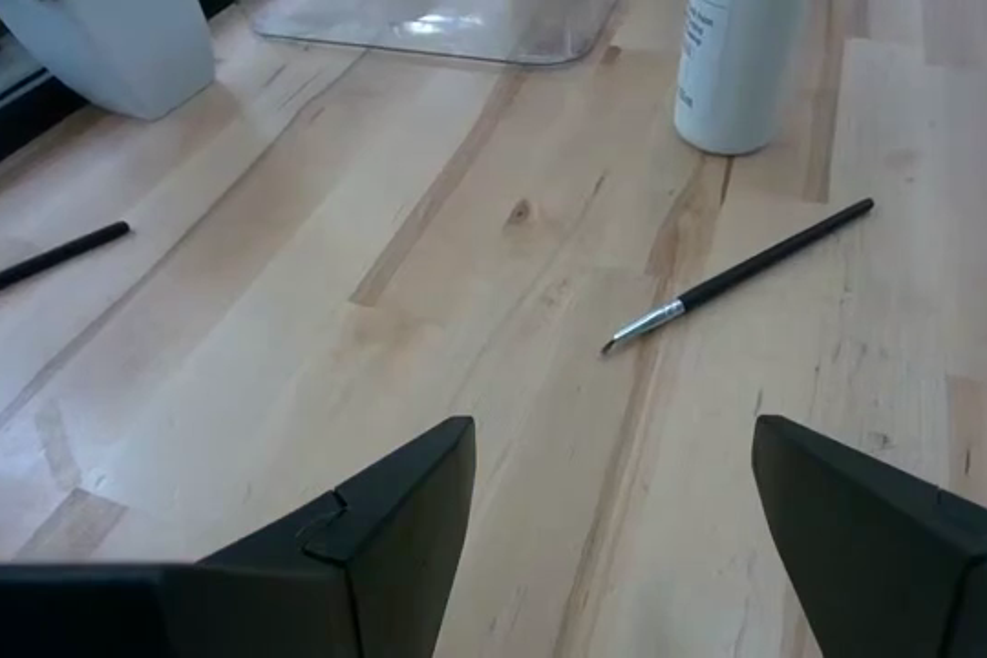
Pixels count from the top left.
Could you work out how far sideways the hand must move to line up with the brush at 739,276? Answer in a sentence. To be in line with the brush at 739,276, the fingertips should slide 5.5 cm right.
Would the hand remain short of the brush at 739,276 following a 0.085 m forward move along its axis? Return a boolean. true
